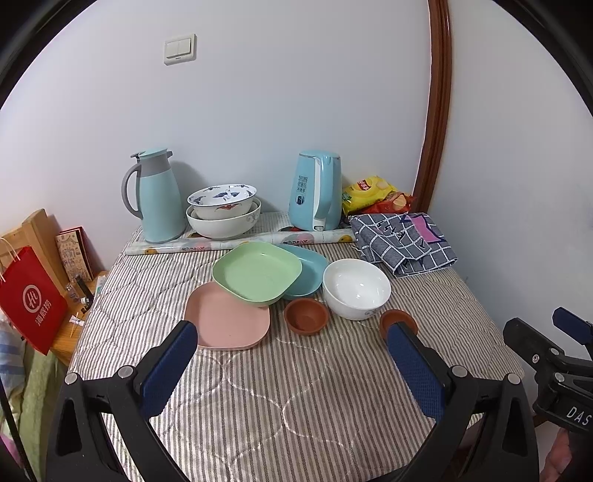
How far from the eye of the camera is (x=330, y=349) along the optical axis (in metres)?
0.34

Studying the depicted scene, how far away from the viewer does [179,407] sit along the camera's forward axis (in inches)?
9.43

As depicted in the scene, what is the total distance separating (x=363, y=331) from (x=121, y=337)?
43.9 cm

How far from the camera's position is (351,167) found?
67.2 centimetres

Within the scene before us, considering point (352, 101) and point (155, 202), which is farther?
point (352, 101)

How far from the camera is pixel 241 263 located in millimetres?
436

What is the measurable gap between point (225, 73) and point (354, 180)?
0.52 metres

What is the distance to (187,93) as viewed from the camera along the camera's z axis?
17.83 inches

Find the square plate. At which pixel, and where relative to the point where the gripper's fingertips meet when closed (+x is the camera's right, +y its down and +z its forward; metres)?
(257,273), offset (-0.066, -0.005, 0.291)

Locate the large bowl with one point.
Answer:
(356, 288)

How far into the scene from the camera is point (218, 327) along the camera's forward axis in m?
0.35

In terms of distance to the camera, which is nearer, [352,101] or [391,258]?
[391,258]

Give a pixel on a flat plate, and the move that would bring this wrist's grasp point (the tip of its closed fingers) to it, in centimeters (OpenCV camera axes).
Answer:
(227, 318), offset (-11.2, 6.9, 24.0)

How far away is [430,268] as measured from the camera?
0.51 metres

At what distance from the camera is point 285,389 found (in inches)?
11.14

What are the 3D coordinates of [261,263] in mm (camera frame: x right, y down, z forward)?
(-61, 10, 440)

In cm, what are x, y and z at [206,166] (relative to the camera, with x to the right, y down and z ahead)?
(-25.0, -26.4, 58.9)

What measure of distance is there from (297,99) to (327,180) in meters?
0.29

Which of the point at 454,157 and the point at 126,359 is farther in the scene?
the point at 454,157

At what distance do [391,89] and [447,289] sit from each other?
2.024ft
